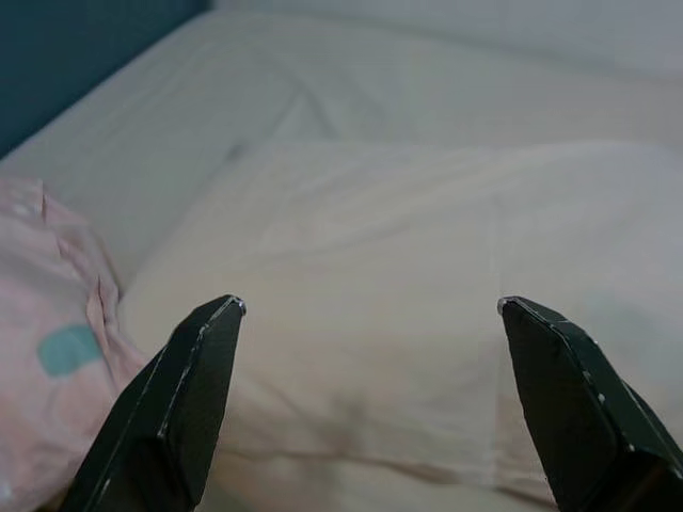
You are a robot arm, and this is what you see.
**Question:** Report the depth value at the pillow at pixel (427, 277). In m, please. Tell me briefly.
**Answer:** Its depth is about 0.269 m.

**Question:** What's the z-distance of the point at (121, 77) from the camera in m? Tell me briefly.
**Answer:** 0.852 m or so.

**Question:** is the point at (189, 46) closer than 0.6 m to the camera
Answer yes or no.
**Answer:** no

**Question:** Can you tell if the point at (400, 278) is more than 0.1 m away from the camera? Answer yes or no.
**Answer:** yes

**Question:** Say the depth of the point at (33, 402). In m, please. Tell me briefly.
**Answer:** It's 0.284 m away.

